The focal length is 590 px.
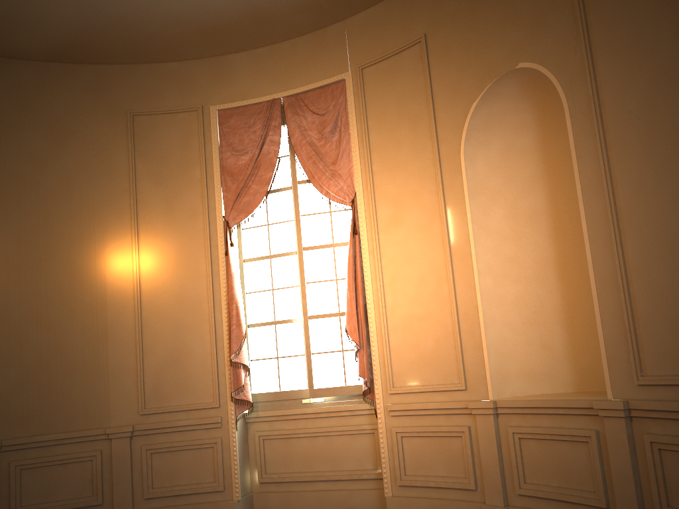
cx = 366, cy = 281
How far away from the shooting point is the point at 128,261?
5.34 m

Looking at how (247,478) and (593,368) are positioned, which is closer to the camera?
(593,368)

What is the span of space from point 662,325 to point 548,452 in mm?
1196

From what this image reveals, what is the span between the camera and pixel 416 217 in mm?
4685

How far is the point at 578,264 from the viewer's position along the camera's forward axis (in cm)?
414

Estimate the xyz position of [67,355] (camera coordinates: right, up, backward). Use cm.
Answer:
(-260, -64, -511)

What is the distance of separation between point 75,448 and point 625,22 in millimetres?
5147

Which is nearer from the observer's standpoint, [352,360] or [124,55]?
[352,360]

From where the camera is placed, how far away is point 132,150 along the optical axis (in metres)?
5.48

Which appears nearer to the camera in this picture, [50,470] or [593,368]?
[593,368]

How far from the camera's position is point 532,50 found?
3910mm

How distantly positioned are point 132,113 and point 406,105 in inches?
104

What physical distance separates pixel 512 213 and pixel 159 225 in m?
3.16

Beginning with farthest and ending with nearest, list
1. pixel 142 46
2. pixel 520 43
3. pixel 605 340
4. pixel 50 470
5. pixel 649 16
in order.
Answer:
pixel 142 46 → pixel 50 470 → pixel 520 43 → pixel 605 340 → pixel 649 16

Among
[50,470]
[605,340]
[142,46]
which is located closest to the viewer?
[605,340]

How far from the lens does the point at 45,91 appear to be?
17.7ft

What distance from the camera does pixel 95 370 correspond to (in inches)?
203

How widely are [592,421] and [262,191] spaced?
133 inches

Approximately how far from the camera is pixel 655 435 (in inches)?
123

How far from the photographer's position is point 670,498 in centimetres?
308

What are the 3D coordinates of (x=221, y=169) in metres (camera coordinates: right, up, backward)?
(-1.35, 1.05, -5.47)

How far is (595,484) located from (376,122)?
10.6 ft

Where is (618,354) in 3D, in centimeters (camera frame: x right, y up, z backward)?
(144, -42, -336)
